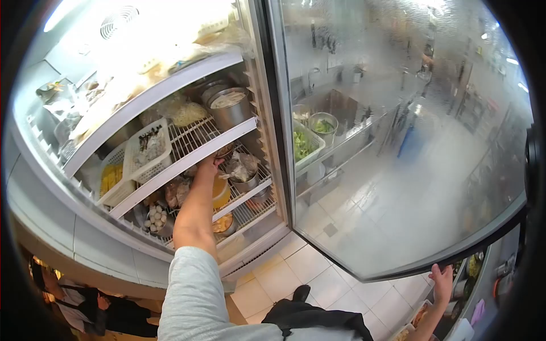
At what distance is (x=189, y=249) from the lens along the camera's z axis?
0.27m

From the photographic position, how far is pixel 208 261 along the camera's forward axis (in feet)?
0.86

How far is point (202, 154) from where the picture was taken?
426mm

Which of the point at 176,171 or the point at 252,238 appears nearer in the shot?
the point at 176,171

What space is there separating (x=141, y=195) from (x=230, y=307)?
1.28 m

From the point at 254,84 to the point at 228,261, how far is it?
1.03m

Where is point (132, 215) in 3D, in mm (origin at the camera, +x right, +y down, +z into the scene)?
(-528, 186, 488)

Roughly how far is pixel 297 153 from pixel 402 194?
1.65m

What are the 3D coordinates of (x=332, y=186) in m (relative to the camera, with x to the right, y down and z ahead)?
(0.578, 0.185, 1.585)

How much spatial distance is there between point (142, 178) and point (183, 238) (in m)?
0.20

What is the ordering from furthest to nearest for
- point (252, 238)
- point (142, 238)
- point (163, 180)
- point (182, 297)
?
point (252, 238) > point (142, 238) > point (163, 180) > point (182, 297)

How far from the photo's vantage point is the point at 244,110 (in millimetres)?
462

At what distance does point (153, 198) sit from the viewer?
0.58 meters

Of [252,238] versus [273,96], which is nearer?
[273,96]

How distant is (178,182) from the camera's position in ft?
1.95

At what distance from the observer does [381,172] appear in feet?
5.68

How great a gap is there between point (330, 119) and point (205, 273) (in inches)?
39.77

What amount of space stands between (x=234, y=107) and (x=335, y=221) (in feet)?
4.65

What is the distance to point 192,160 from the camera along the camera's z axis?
41.4 centimetres

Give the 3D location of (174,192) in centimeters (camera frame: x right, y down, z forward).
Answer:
(-35.9, 9.3, 56.7)

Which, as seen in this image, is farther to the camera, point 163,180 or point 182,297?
point 163,180

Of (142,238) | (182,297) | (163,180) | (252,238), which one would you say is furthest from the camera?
(252,238)

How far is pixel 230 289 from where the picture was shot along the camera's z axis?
4.297 ft
